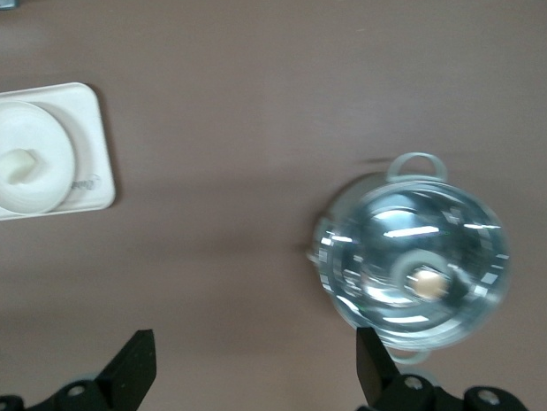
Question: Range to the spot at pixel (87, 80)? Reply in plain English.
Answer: Roughly 0.592 metres from the viewpoint.

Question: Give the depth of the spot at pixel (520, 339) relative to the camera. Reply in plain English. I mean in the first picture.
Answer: Depth: 0.588 metres.

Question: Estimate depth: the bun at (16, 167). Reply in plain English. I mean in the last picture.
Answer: About 0.626 metres from the camera.

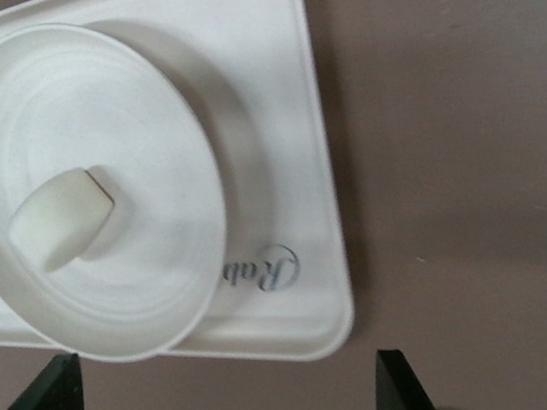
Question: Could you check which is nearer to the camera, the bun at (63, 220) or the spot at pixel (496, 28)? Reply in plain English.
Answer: The spot at pixel (496, 28), I think.

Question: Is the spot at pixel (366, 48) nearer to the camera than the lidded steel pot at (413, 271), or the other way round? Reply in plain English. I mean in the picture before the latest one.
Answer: That would be the lidded steel pot at (413, 271).

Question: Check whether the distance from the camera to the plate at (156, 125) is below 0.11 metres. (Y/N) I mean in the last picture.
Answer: N

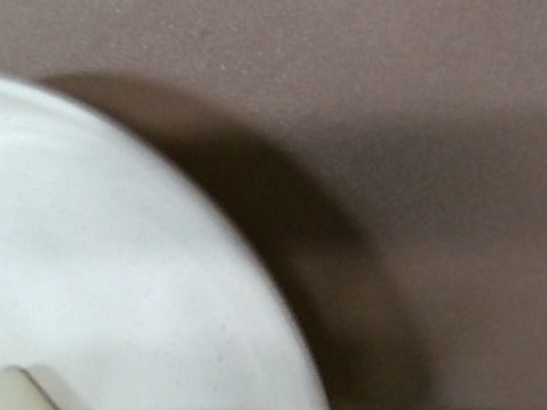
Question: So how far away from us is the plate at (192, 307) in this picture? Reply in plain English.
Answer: 0.177 metres.

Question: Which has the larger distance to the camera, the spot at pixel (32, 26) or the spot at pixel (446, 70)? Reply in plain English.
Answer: The spot at pixel (32, 26).

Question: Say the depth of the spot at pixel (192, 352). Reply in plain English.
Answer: About 0.180 metres from the camera.

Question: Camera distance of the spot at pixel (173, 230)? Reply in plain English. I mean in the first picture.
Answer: Approximately 0.624 metres.

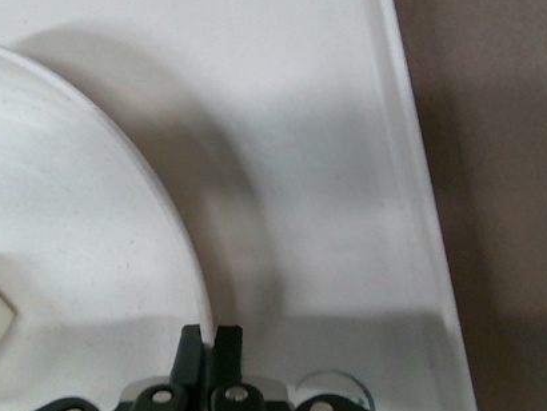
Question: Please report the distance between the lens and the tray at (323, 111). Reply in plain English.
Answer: Its depth is about 0.145 metres.

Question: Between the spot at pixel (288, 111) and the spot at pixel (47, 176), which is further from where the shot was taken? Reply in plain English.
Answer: The spot at pixel (47, 176) is farther.

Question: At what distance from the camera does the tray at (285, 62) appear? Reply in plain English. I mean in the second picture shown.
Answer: Its depth is about 0.245 metres.

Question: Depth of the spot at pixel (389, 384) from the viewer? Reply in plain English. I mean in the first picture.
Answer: 0.107 metres or so.

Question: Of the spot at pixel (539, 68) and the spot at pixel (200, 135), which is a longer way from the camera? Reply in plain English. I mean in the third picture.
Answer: I'd go with the spot at pixel (200, 135).

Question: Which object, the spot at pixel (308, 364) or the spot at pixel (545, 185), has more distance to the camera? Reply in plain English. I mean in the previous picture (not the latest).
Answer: Probably the spot at pixel (308, 364).

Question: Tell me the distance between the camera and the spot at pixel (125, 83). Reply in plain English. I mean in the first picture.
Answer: Looks like 0.586 metres.

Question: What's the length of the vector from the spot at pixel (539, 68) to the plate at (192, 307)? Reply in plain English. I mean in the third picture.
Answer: Roughly 0.101 metres.

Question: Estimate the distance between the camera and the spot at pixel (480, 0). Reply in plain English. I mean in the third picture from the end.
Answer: About 0.209 metres.

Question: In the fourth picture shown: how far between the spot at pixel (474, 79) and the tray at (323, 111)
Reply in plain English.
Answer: Somewhere around 0.040 metres.

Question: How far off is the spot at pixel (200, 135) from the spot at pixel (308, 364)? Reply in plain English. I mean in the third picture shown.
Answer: Looks like 0.060 metres.

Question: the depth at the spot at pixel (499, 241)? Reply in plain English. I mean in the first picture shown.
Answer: 0.457 metres, roughly.

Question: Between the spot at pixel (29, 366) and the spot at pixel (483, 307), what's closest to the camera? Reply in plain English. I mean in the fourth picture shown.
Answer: the spot at pixel (483, 307)

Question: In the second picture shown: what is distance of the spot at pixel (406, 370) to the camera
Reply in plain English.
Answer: Maybe 0.135 metres.

